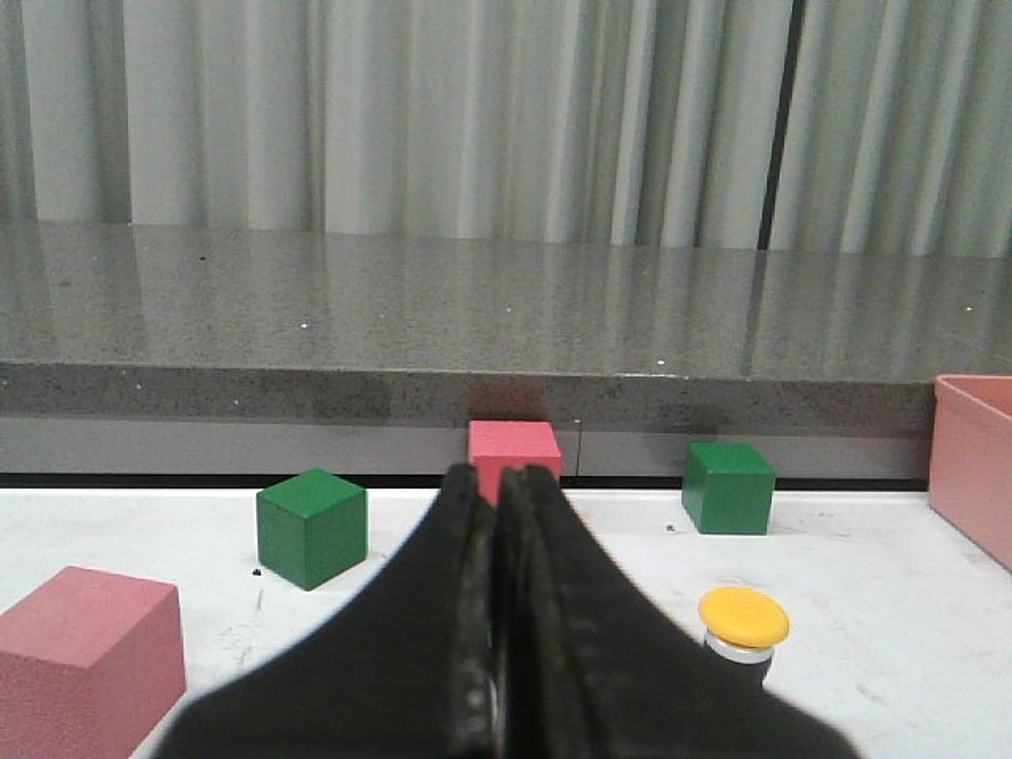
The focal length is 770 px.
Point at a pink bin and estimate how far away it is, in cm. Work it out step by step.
Location: (971, 446)
Opposite edges: (970, 375), (970, 536)
Size in the image = 536 − 375 = 161 px
True size ≈ 12.0 cm
Depth = focal length × true size / size in the image = 770 × 12.0 / 161 = 57.4 cm
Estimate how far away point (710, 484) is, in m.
0.54
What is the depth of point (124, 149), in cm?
112.7
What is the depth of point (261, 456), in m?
0.58
